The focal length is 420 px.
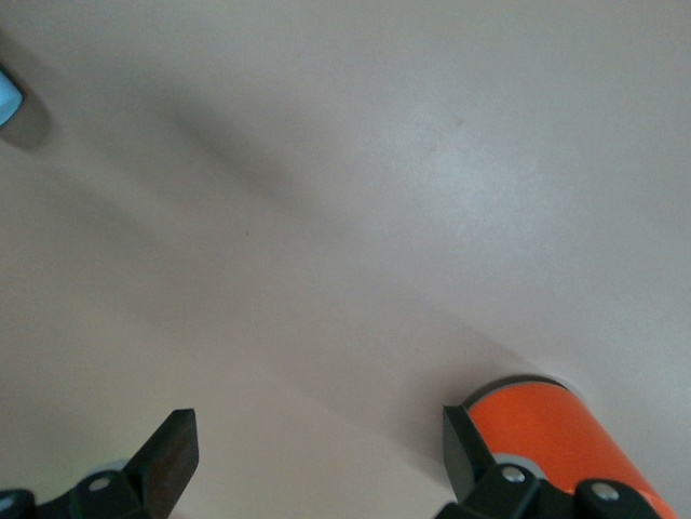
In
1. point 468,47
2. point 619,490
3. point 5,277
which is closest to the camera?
point 619,490

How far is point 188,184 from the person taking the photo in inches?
17.55

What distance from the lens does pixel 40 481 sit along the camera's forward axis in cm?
57.1

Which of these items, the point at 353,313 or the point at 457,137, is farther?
the point at 353,313

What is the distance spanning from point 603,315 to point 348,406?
0.33 metres

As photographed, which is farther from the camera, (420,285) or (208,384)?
(208,384)

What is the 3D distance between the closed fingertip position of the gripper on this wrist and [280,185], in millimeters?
321

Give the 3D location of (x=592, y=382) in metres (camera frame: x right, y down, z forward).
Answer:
(0.306, 0.152, 0.519)

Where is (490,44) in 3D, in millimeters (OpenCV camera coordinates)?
(139, -210, 404)

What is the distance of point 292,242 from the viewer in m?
0.47

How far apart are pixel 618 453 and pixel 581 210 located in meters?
0.25

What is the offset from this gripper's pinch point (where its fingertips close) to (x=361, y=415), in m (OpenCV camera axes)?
(0.027, 0.139, 0.372)

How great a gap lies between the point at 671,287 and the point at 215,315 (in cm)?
53.2

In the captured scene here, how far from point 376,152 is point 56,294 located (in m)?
0.40

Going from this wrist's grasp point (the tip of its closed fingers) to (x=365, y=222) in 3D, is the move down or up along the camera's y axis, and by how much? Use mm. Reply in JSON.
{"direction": "up", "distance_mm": 102}

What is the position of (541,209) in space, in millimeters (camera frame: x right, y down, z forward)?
(210, -56, 453)

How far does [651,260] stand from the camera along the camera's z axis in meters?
0.47

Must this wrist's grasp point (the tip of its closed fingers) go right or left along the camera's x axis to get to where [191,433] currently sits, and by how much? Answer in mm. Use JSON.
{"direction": "left", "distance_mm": 44}

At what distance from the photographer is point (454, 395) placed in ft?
1.73

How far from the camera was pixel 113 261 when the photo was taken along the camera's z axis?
472 millimetres

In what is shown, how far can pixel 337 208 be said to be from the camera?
1.486 feet

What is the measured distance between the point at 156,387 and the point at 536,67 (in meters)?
0.56

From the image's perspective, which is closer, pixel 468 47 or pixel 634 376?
pixel 468 47

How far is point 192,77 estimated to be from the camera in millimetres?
413

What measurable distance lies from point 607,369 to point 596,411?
0.204 ft

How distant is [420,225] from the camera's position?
459mm

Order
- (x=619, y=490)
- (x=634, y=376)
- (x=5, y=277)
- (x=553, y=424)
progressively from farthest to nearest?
(x=634, y=376) > (x=5, y=277) > (x=553, y=424) > (x=619, y=490)
